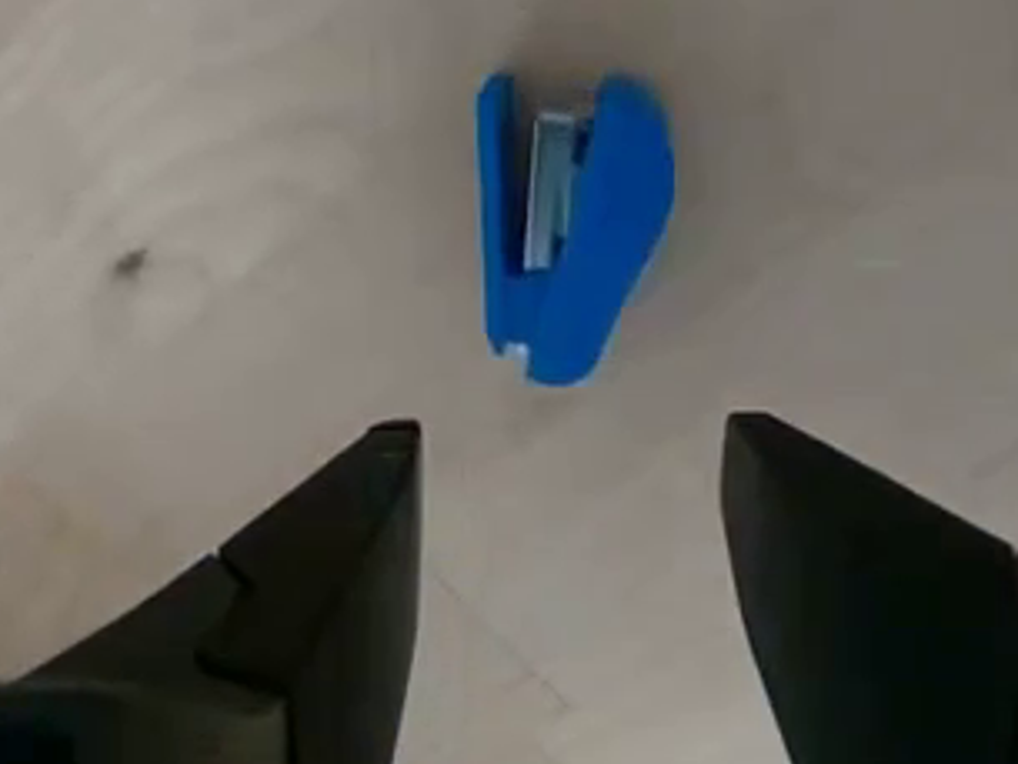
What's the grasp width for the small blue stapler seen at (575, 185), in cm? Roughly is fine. 2 cm
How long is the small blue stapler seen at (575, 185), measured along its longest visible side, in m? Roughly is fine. 0.03 m
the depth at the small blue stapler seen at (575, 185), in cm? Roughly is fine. 13 cm
